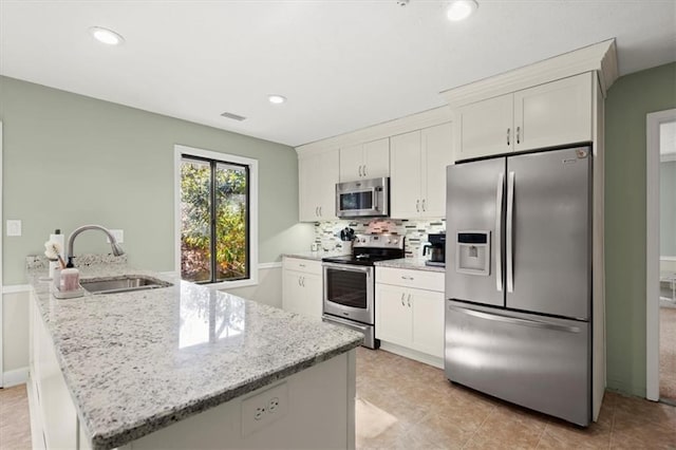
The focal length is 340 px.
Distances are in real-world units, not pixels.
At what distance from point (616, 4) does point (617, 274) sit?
1.86 metres

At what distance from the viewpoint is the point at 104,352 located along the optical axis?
941 millimetres

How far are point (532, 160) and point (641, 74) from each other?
117 cm

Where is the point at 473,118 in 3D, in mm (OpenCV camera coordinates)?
(1069, -836, 2674)

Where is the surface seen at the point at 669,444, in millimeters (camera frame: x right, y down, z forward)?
(1937, 1282, 1985)

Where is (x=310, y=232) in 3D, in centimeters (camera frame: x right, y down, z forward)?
(-41, 12, 500)

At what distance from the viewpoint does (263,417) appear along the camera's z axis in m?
0.84

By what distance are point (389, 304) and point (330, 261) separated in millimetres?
906

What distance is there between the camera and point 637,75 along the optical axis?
2521 mm

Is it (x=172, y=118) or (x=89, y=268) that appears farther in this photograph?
(x=172, y=118)

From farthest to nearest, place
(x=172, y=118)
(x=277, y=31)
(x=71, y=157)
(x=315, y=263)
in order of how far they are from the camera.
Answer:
(x=315, y=263) > (x=172, y=118) > (x=71, y=157) > (x=277, y=31)

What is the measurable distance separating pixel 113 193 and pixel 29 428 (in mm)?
1857

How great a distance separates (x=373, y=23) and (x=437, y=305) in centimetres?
225

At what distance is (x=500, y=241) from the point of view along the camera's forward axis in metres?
2.37

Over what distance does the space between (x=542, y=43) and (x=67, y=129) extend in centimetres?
365

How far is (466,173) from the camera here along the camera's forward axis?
2.61 metres

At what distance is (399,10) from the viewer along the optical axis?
5.91ft

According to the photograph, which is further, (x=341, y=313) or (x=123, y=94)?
(x=341, y=313)

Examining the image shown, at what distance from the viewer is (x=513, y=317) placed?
2344mm

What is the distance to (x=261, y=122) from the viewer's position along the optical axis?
3664 millimetres

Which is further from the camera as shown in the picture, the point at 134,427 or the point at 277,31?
the point at 277,31

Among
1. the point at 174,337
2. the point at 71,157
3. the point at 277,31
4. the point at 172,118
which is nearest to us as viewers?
the point at 174,337

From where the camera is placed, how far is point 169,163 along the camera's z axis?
138 inches
